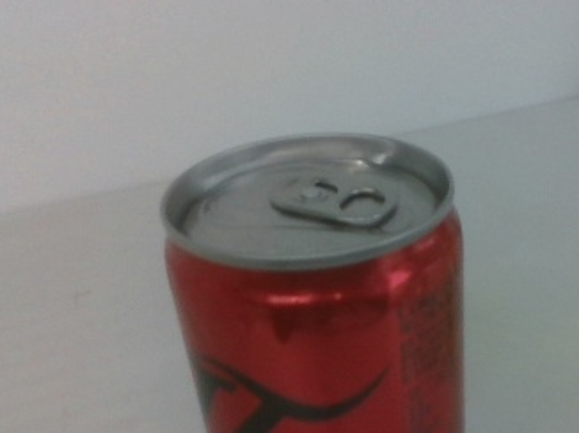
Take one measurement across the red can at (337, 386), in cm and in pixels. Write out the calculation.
Real size ≈ 5.2 cm
Edges: (197, 388), (461, 386)
Size in the image = √((461 − 197)² + (388 − 386)²) = 264 px
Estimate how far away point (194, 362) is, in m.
0.149
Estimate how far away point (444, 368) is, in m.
0.156
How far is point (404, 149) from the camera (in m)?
0.185
